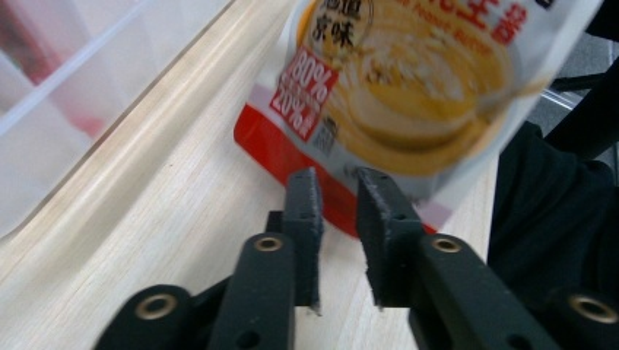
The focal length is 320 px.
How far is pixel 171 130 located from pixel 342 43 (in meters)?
0.095

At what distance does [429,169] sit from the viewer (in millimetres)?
117

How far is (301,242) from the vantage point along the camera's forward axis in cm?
7.7

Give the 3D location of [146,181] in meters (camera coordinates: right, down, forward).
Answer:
(-0.075, 0.003, 0.146)

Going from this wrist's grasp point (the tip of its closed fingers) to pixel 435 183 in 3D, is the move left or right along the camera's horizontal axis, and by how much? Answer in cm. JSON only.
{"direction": "right", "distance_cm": 3.6}

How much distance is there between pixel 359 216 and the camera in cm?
9.8

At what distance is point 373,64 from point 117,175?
0.122 metres

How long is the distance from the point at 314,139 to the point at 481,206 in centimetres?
10.6

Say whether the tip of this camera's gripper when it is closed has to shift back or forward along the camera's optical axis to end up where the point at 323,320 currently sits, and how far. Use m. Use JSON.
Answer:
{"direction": "forward", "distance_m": 0.021}

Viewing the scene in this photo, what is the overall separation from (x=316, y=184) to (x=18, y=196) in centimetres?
10.8

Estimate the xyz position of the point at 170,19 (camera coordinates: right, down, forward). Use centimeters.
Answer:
(-6.6, -7.3, 14.8)

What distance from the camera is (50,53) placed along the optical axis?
11.5 centimetres

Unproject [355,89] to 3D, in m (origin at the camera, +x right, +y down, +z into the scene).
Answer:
(0.017, -0.033, 0.120)

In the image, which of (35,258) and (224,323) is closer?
(224,323)

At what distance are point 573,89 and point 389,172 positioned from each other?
1539mm

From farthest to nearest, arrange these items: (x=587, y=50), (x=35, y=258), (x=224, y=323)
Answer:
1. (x=587, y=50)
2. (x=35, y=258)
3. (x=224, y=323)

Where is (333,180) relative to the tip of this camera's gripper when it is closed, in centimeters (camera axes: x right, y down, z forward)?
(0.0, -0.6, 1.2)

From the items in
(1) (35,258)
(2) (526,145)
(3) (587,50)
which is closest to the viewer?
(1) (35,258)

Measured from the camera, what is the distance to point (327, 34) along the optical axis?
0.395ft

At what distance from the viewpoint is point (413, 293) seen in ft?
0.245

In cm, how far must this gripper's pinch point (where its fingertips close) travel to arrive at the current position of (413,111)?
4.1

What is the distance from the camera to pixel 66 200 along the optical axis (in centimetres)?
13.6

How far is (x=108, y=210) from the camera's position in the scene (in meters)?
0.137

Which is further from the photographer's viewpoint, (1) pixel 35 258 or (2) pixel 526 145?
(2) pixel 526 145

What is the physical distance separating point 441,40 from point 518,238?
0.695 ft

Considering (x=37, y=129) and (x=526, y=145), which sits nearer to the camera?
(x=37, y=129)

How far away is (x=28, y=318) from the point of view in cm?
11.6
